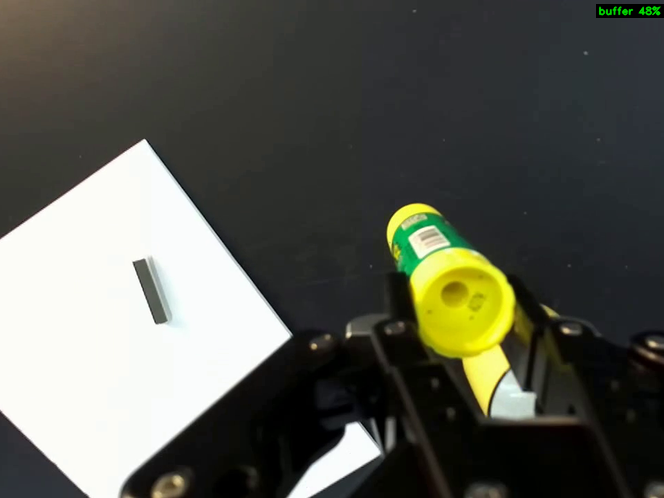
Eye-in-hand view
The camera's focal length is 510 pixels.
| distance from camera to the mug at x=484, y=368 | 33.5 centimetres |
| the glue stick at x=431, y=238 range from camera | 18.0 centimetres |
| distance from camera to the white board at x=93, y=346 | 39.0 centimetres |
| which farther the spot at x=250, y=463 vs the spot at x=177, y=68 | the spot at x=177, y=68 |
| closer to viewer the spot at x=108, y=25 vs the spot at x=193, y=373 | the spot at x=108, y=25 |
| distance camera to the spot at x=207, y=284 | 37.7 centimetres |
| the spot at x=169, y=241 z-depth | 36.9 centimetres |
